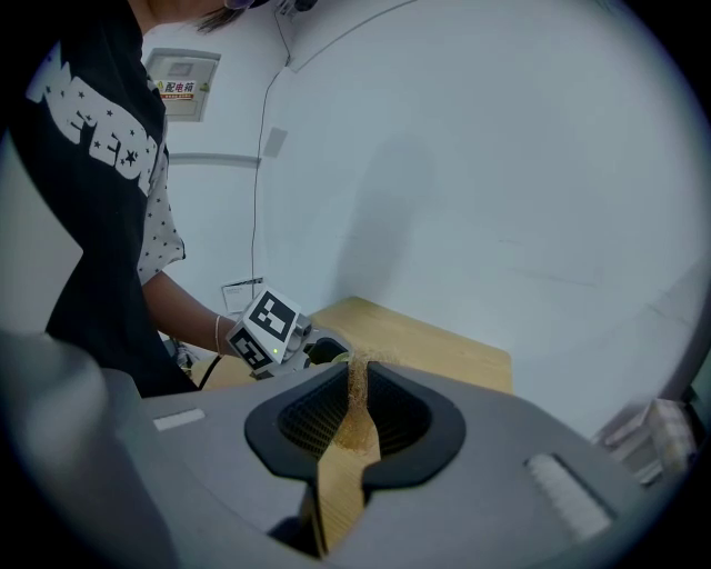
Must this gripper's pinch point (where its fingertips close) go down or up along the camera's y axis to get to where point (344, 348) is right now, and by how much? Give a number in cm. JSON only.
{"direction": "down", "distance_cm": 6.0}

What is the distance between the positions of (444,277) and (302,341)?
0.416 meters

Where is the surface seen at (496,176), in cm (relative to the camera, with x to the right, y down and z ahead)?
(33.7, -25.7, 30.0)

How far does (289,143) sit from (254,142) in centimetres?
23.4

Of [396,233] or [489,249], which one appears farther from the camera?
[396,233]

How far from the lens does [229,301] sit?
2.997 ft

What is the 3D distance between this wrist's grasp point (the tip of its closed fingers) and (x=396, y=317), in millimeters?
489

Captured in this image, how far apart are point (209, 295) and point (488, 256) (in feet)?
4.412

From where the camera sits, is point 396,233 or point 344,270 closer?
point 396,233

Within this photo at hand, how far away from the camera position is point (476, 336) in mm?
421

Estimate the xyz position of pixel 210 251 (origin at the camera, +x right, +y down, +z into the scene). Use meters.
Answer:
(-0.867, -0.172, 0.790)

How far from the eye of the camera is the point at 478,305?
40.5 cm

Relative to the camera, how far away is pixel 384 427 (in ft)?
0.263

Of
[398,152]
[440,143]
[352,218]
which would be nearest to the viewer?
[440,143]

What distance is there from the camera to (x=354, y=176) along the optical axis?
57.0cm

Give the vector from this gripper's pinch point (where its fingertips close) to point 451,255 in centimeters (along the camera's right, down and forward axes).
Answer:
(26.8, -12.6, 32.3)

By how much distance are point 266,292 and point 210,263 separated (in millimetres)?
975

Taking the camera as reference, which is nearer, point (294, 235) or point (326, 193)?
point (326, 193)

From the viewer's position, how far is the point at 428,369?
1.141 feet

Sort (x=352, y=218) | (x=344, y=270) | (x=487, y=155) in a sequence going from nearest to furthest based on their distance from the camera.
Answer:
(x=487, y=155) → (x=352, y=218) → (x=344, y=270)

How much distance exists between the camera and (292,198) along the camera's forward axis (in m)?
0.859

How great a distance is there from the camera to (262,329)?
0.171 metres

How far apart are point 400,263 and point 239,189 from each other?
3.382 ft

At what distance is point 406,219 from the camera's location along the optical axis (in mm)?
495

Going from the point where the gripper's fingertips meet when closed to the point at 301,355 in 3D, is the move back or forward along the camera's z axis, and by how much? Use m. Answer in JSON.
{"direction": "forward", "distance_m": 0.104}

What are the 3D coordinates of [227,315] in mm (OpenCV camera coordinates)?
(-870, 226, 936)

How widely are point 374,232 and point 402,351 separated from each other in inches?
15.66
